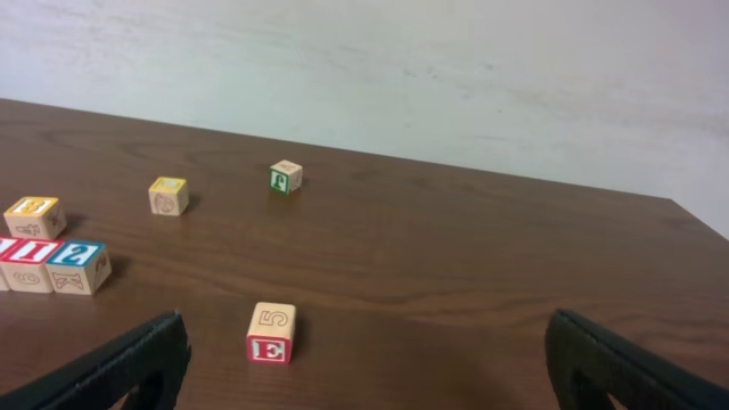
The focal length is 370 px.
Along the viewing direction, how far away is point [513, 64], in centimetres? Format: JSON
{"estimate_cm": 56.2}
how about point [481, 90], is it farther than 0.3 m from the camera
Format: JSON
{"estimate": true}
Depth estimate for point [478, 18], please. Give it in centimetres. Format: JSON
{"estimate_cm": 53.5}
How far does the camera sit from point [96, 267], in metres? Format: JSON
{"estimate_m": 0.294}
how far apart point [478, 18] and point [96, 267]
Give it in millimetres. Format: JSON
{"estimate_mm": 555}
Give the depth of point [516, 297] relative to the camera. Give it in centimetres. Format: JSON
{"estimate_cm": 37.0}
